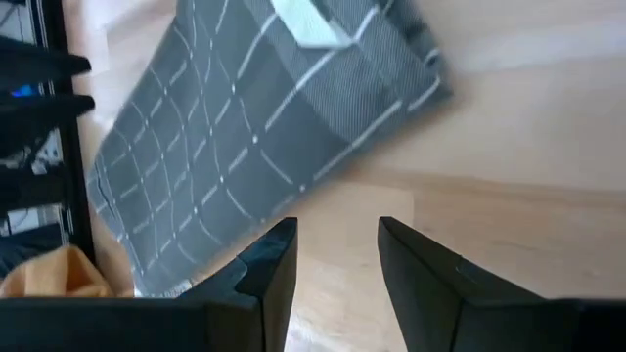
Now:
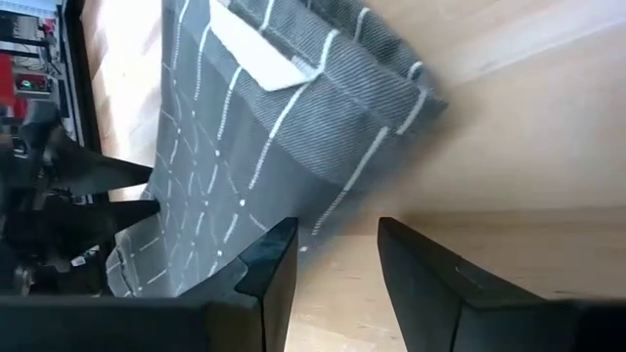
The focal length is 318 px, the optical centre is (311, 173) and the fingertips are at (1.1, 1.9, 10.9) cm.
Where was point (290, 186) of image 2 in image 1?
[306, 136]
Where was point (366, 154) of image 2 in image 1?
[377, 119]
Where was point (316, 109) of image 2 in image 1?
[344, 73]
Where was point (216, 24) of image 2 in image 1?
out of view
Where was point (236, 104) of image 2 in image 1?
[263, 48]
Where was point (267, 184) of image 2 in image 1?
[283, 129]
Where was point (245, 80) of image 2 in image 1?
[279, 29]
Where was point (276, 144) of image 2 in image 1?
[300, 96]
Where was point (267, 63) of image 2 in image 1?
[305, 18]
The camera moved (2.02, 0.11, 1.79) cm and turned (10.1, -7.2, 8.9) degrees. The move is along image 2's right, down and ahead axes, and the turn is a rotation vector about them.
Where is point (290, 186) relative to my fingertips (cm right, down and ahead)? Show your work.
Match in image 1: (306, 136)
Lens distortion: small
With the camera's turn undone = (306, 136) rotated by (-10.1, 7.2, -8.9) degrees = (345, 190)
Parallax in x = 345 − 290 = 55 px
Pixels from centre = 345 − 311 = 34 px
Depth = (focal length × move right − pixels from centre × move ahead) ÷ parallax = (318 × 2.02 − 34 × 1.79) ÷ 55 = (642.36 − 60.86) ÷ 55 = 581.5 ÷ 55 = 10.6 cm
Right of the camera = (x − centre x) × depth ÷ focal length = (290 − 311) × 10.6 ÷ 318 = -0.7 cm
Down from the camera = (y − centre y) × depth ÷ focal length = (186 − 173) × 10.6 ÷ 318 = 0.4 cm
Offset = (right, down, depth) − fingertips = (-0.7, 0.4, 10.6) − (1.1, 1.9, 10.9) = (-1.8, -1.5, -0.3) cm
Is that point where the fingertips would close? maybe
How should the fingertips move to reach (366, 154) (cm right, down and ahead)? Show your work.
Match in image 1: (377, 119)
Lens distortion: small
With the camera's turn undone = (377, 119) rotated by (-10.1, 7.2, -8.9) degrees = (413, 162)
Parallax in x = 413 − 366 = 47 px
Pixels from centre = 413 − 311 = 102 px
Depth = (focal length × move right − pixels from centre × move ahead) ÷ parallax = (318 × 2.02 − 102 × 1.79) ÷ 47 = (642.36 − 182.58) ÷ 47 = 459.78 ÷ 47 = 9.8 cm
Right of the camera = (x − centre x) × depth ÷ focal length = (366 − 311) × 9.8 ÷ 318 = 1.7 cm
Down from the camera = (y − centre y) × depth ÷ focal length = (154 − 173) × 9.8 ÷ 318 = -0.6 cm
Offset = (right, down, depth) − fingertips = (1.7, -0.6, 9.8) − (1.1, 1.9, 10.9) = (0.6, -2.5, -1.1) cm
Is that point where the fingertips would close? no
